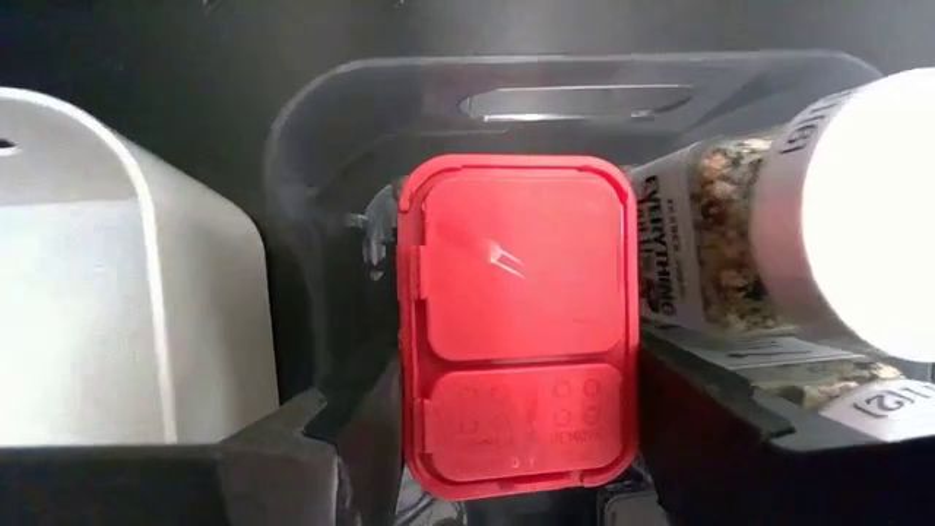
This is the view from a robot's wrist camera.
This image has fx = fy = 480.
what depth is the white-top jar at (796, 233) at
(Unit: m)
0.070

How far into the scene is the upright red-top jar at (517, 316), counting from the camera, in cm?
8.7

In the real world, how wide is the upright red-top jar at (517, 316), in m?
0.045

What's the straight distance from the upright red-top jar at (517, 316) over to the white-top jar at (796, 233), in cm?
4.5

